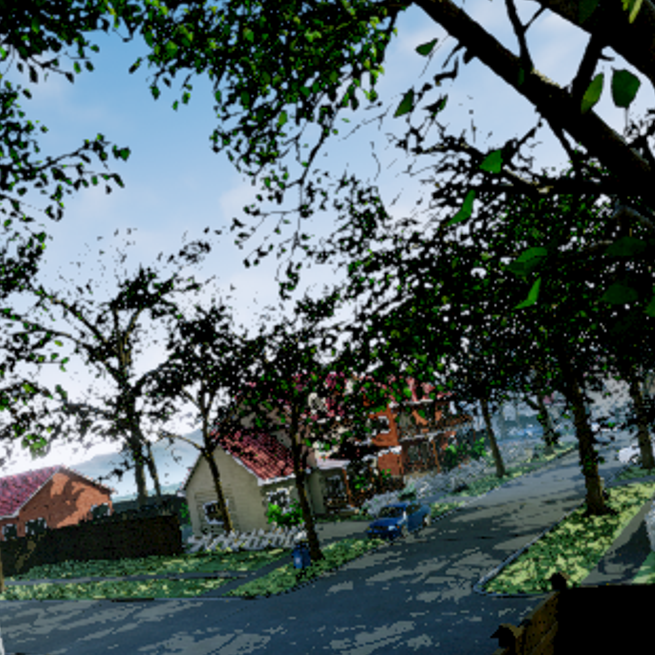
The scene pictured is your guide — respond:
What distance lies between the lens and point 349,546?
31.5 m

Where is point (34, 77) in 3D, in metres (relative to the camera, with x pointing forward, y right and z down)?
(10.28, -4.46, -3.72)

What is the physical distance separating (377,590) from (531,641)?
13.0 m

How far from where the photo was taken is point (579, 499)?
1383 inches

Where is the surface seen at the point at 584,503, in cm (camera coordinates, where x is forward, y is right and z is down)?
(3326, 1173, 854)

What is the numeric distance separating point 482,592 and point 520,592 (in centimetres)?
112

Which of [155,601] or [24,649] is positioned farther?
[155,601]

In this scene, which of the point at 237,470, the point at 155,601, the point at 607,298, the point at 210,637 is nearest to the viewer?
the point at 607,298

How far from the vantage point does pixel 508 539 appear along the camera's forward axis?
90.6ft

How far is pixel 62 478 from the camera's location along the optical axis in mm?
54033

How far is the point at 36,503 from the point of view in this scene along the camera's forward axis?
168 ft

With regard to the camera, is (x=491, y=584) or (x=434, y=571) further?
(x=434, y=571)

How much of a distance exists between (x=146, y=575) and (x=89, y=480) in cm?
2737

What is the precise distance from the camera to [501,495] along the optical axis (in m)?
41.4

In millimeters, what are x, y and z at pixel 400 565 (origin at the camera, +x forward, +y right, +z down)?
(25776, 2728, 9260)

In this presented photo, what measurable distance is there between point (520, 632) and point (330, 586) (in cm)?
1568

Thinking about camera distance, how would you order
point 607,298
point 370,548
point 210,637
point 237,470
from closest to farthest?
point 607,298 < point 210,637 < point 370,548 < point 237,470

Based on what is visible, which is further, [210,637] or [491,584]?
[491,584]

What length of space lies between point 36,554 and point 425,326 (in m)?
39.0

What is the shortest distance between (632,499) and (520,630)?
25.3 m

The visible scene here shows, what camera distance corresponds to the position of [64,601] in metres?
29.1

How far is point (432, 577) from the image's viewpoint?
2293cm

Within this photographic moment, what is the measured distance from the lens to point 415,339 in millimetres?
11621
